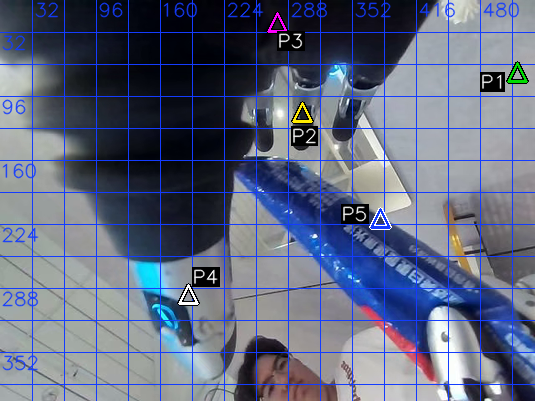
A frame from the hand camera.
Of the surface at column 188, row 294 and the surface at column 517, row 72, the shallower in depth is the surface at column 188, row 294.
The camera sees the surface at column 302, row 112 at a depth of 15.8 cm.
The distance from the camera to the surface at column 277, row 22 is 5.8 cm.
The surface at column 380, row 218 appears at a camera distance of 12.3 cm.
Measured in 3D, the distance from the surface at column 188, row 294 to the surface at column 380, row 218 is 9.7 cm.
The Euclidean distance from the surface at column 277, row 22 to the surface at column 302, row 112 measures 10.4 cm.
